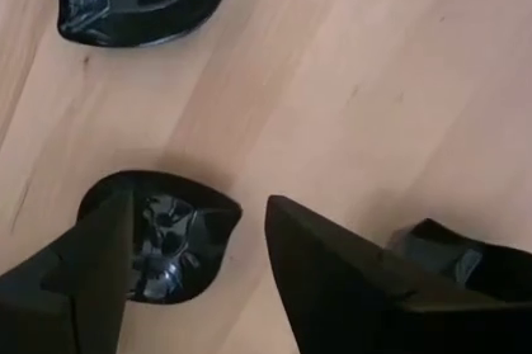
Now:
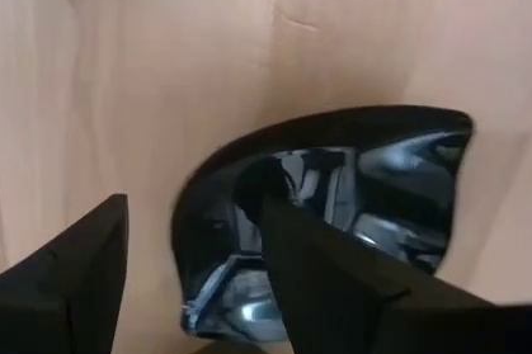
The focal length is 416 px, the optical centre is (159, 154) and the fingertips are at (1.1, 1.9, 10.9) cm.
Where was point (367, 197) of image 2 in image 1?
[191, 236]
